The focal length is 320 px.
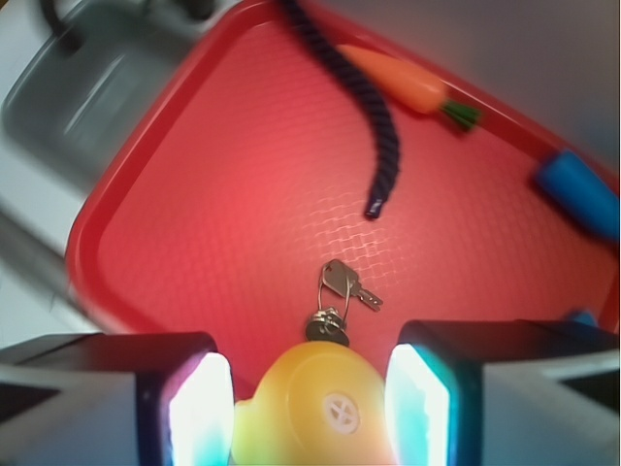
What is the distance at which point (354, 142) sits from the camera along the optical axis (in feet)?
0.837

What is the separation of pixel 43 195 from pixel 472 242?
348mm

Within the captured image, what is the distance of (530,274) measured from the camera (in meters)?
0.241

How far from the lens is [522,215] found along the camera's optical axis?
0.810 ft

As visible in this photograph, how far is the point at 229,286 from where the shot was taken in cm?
24.1

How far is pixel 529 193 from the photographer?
249 millimetres

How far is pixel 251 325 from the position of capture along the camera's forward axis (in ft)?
0.778

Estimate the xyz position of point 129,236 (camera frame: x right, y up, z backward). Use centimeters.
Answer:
(-12.9, 0.1, -24.5)

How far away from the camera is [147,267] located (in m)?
0.242

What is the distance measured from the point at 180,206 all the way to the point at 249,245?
6.2 centimetres

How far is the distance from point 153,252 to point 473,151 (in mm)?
267

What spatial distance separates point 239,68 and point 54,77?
167 millimetres

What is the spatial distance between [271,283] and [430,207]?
137 mm

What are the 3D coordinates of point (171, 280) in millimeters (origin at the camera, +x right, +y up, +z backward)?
(-94, -32, -241)

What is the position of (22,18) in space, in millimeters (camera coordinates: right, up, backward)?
(-266, 214, -269)

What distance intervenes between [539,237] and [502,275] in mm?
46

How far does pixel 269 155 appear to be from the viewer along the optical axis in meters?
0.254

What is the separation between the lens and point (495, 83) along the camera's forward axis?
255mm
